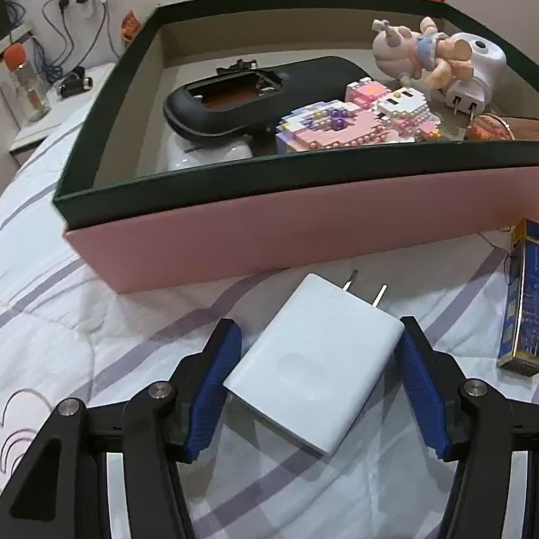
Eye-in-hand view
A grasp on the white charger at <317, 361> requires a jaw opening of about 38 millimetres.
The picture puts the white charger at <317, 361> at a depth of 95 millimetres.
